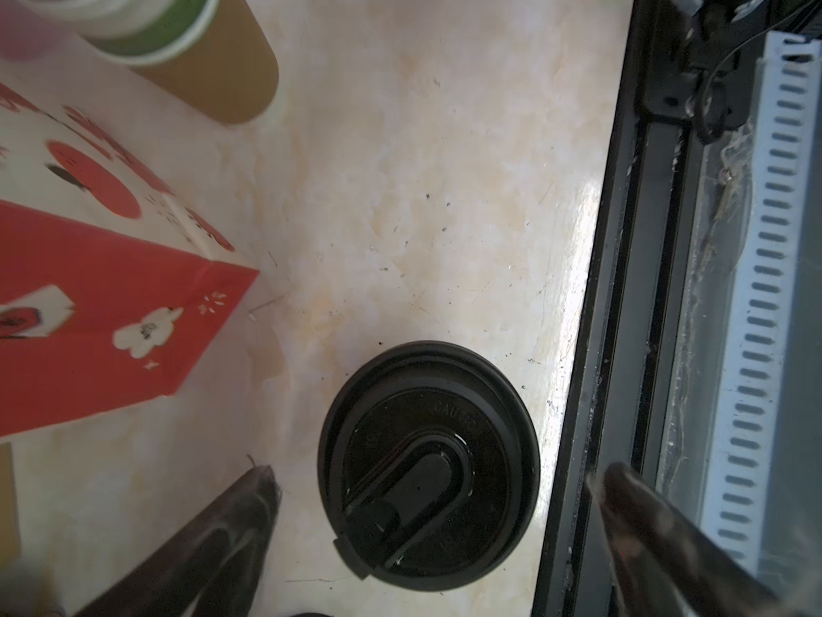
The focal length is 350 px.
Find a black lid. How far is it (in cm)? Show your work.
Location: (430, 456)
Endpoints: (318, 466), (539, 466)
Apparent span = 539 - 318 = 221 px
Real span ≈ 8.5 cm
Depth = focal length · real span / apparent span = 350 · 8.5 / 221 = 13.5 cm
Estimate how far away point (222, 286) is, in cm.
23.5
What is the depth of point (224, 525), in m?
0.075
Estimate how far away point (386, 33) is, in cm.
27.0
